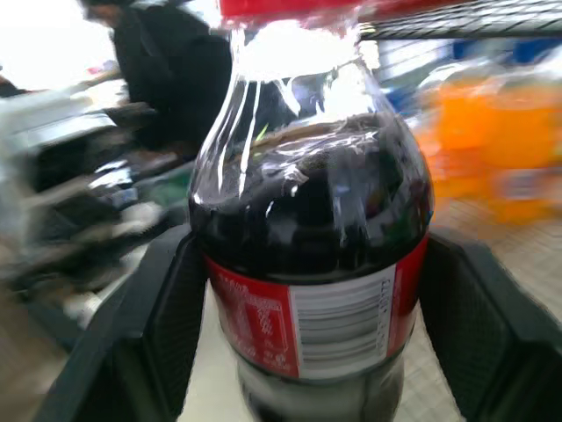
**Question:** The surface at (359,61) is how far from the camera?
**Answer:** about 7.3 centimeters

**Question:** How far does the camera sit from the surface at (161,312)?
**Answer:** about 6.1 centimeters

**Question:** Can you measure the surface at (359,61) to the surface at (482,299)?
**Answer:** about 5.3 centimeters

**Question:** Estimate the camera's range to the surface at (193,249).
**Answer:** about 7.8 centimeters

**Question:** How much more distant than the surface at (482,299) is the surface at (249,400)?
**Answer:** about 3.0 centimeters

